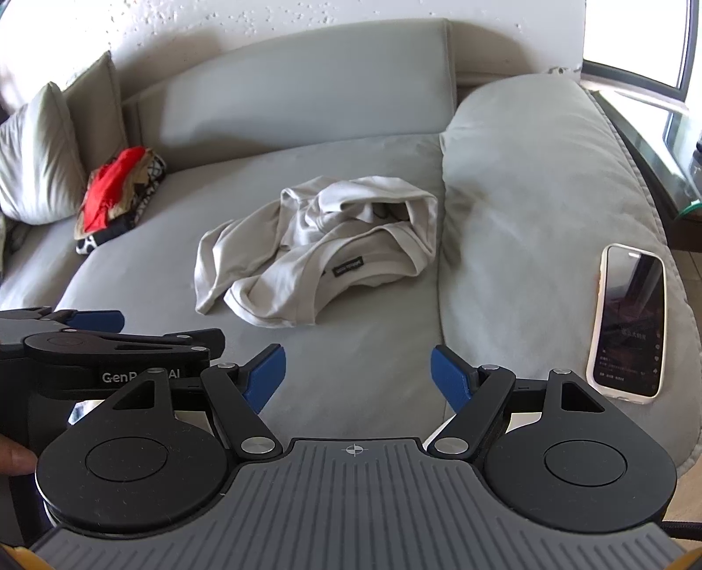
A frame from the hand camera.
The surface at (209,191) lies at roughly 61.0 centimeters from the camera.
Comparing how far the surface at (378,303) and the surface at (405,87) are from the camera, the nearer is the surface at (378,303).
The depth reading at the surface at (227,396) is 7.6 centimeters.
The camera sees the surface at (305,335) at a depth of 33.3 centimeters.
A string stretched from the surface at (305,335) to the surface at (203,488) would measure 29.0 centimeters.
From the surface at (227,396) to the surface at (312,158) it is 59.3 centimeters.
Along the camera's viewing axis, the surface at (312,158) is 59.8 centimeters out.
